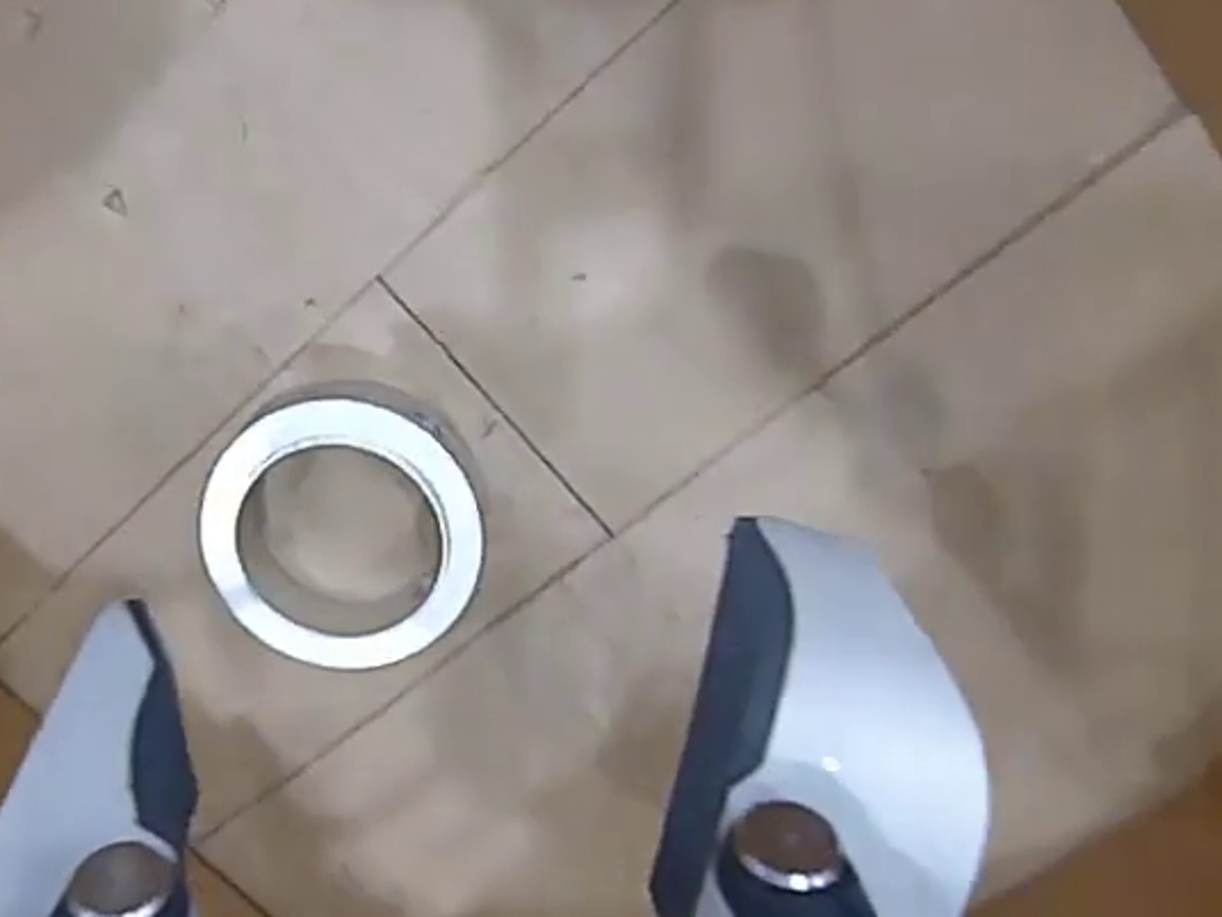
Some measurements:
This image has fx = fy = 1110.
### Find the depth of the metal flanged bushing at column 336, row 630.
approx. 20.7cm

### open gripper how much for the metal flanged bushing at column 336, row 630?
approx. 5.1cm

